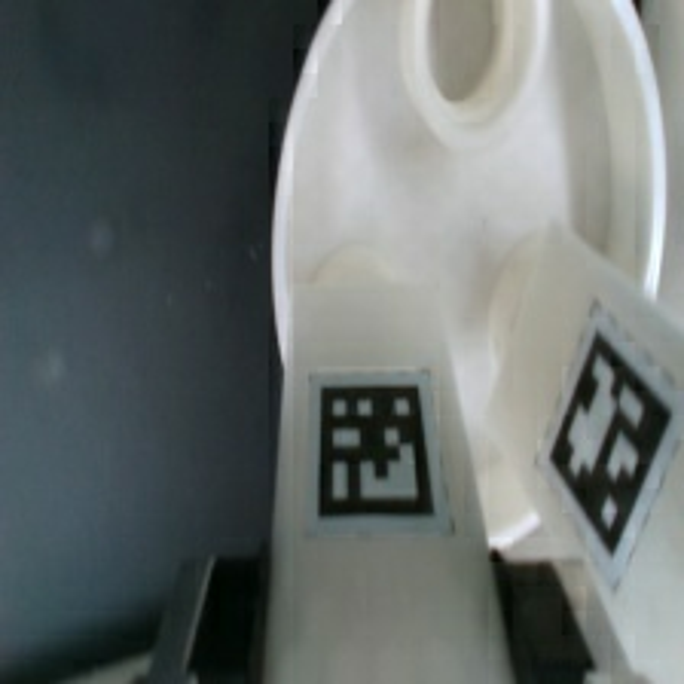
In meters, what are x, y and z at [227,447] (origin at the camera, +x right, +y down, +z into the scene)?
(-0.040, 0.021, 0.163)

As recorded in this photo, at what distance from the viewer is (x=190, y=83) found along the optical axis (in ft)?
0.46

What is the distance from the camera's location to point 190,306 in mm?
154

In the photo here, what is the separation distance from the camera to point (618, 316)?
0.356ft

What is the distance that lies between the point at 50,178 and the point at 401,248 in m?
0.11

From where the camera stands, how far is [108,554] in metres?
0.17

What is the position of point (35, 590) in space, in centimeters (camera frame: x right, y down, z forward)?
(-11.0, 5.0, 17.0)

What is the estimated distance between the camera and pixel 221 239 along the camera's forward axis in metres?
0.15

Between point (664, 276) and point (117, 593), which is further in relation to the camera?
point (117, 593)

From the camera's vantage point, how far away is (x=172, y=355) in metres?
0.16

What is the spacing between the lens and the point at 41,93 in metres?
0.14

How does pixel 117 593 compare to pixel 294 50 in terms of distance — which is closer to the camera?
pixel 294 50

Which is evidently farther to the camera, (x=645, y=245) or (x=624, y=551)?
(x=645, y=245)

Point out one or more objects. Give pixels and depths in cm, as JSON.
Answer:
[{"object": "round white seat", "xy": [352, 215], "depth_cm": 14.9}]

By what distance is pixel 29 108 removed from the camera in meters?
0.14

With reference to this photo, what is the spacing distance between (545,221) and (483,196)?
2.0 cm

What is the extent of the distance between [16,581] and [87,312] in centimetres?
6.5
